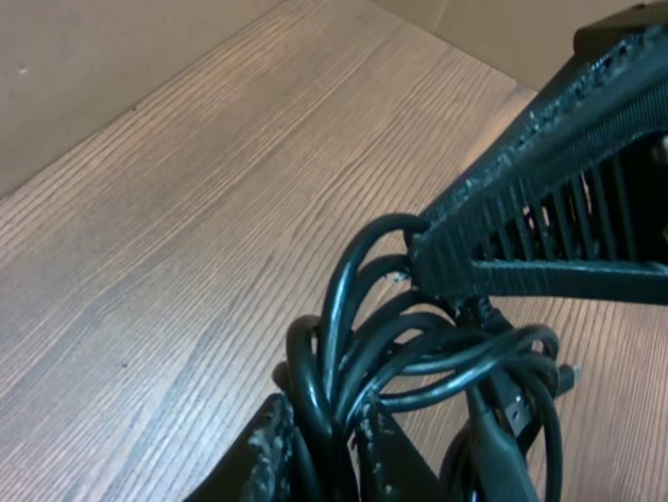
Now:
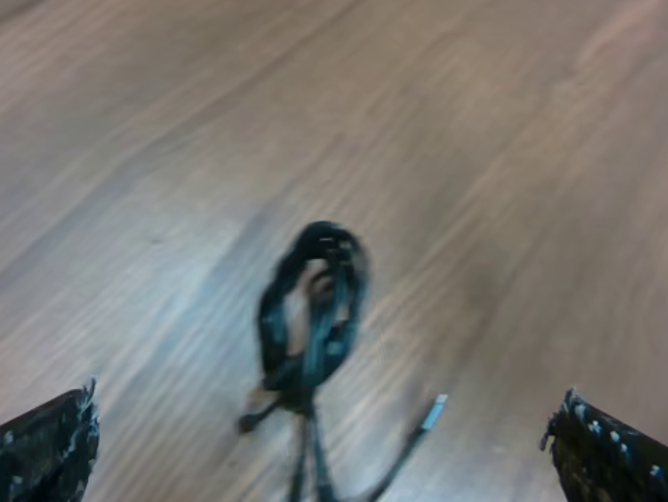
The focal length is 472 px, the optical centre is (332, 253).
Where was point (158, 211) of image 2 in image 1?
[123, 340]
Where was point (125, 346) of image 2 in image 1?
[100, 459]
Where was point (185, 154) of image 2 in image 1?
[144, 289]
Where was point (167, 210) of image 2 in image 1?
[131, 338]
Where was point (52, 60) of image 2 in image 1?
[33, 229]
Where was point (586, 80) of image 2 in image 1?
hidden
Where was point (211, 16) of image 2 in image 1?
[160, 177]
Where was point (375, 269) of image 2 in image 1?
hidden
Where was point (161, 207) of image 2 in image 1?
[126, 336]
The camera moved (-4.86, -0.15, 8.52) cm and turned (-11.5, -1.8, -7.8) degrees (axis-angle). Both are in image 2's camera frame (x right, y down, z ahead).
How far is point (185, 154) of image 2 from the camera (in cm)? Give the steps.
Match in image 1: (144, 289)
Lens distortion: small
Corrected for the turn = (144, 289) rotated by (11.5, 1.8, 7.8) degrees = (162, 169)
Disparity in x = 162 - 185 = -23 px
Pixels from centre = 162 - 332 = -170 px
Depth = (focal length * move right - pixels from centre * move ahead) / disparity = (472 * (-4.86) - (-170) * 8.52) / (-23) = (-2293.92 - (-1448.4)) / (-23) = -845.52 / (-23) = 36.8 cm
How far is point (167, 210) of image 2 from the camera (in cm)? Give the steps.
Match in image 1: (131, 338)
Lens distortion: small
Corrected for the turn = (131, 338) rotated by (11.5, 1.8, 7.8) degrees = (147, 216)
Disparity in x = 147 - 167 = -20 px
Pixels from centre = 147 - 332 = -185 px
Depth = (focal length * move right - pixels from centre * move ahead) / disparity = (472 * (-4.86) - (-185) * 8.52) / (-20) = (-2293.92 - (-1576.2)) / (-20) = -717.72 / (-20) = 35.9 cm
